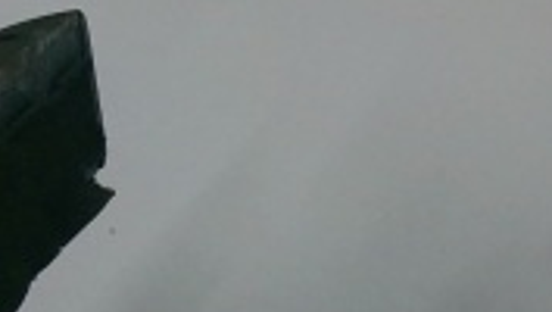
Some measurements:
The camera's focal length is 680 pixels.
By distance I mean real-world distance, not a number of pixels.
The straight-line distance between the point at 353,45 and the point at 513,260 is 8.3 centimetres.
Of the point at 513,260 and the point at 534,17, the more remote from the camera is the point at 534,17.
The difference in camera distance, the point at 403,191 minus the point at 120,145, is -3.3 centimetres.
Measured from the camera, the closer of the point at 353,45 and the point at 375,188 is the point at 375,188.
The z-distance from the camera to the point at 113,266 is 16.8 centimetres.
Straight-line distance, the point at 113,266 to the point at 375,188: 6.4 centimetres.
